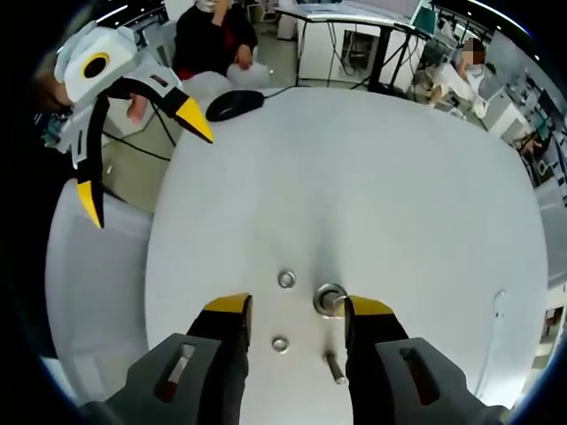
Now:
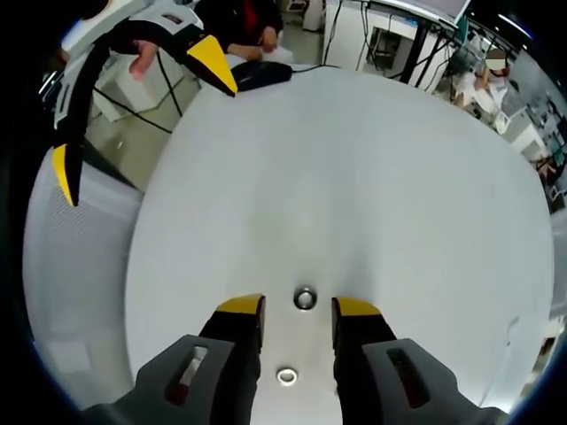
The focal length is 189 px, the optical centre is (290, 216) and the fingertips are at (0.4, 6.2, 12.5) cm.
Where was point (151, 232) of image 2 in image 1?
[164, 245]
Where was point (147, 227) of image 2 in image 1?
[158, 243]
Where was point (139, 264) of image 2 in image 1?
[156, 272]
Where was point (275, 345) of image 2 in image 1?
[269, 320]
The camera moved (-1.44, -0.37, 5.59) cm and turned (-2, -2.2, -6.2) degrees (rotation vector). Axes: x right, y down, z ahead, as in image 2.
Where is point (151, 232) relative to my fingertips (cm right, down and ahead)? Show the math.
Same point in image 1: (164, 245)
Lens distortion: too large to triangulate
Depth ≈ 16.9 cm
Right of the camera ≈ -15.6 cm
Down from the camera ≈ 1.8 cm
From the fingertips = (right, down, depth) - fingertips = (-15.6, 1.8, 16.9) - (0.4, 6.2, 12.5) = (-16.0, -4.4, 4.4) cm
Between the fingers? no
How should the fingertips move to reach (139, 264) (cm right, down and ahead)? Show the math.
Same point in image 1: (156, 272)
Lens distortion: too large to triangulate
Depth ≈ 15.8 cm
Right of the camera ≈ -17.1 cm
Down from the camera ≈ 5.4 cm
From the fingertips = (right, down, depth) - fingertips = (-17.1, 5.4, 15.8) - (0.4, 6.2, 12.5) = (-17.5, -0.8, 3.3) cm
Between the fingers? no
